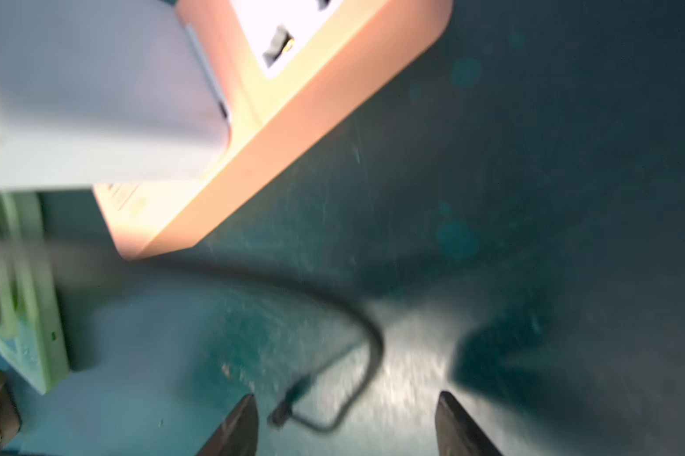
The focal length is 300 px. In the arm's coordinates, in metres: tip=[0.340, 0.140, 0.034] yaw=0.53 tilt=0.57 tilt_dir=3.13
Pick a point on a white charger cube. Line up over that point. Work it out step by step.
White charger cube: at (71, 94)
Where the gripper would land: (374, 373)
Error right in the picture ~ -0.037 m
Error up in the picture ~ 0.085 m
Picture right, in the arm's axes = (cos(yaw), sin(yaw)) = (cos(0.53), sin(0.53)) = (0.863, 0.506)
Picture up, in the arm's axes = (-sin(yaw), cos(yaw)) = (-0.506, 0.863)
Move = error right * picture right + error up * picture up = -0.037 * (0.863, 0.506) + 0.085 * (-0.506, 0.863) = (-0.075, 0.055) m
New position = tip + move = (0.340, 0.140) + (-0.075, 0.055) = (0.265, 0.195) m
Length of the move = sqrt((-0.075)**2 + 0.055**2) = 0.093 m
Lined up before the move (within 0.02 m)? 0.093 >= 0.02, so no
